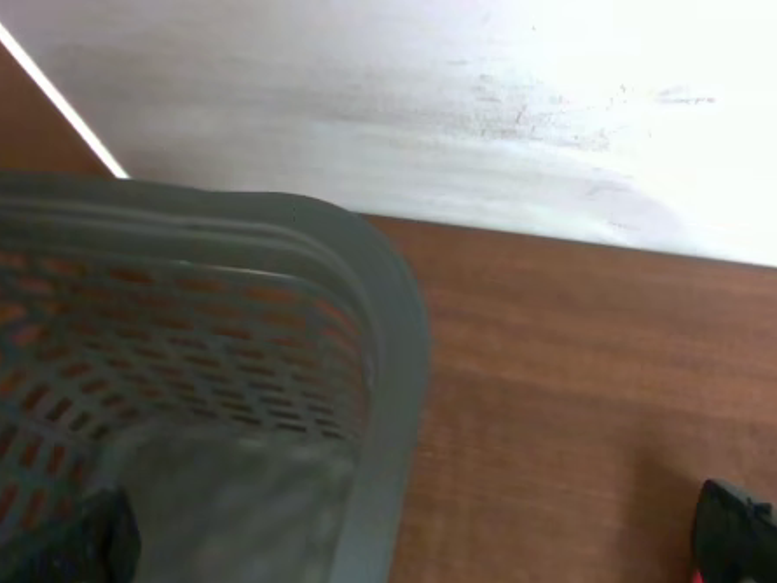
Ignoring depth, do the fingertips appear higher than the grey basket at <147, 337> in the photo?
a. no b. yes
a.
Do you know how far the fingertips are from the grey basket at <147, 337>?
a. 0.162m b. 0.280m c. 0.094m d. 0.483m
b.
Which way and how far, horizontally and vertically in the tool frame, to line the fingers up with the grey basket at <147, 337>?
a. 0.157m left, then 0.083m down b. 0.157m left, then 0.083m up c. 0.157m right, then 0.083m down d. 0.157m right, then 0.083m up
a.
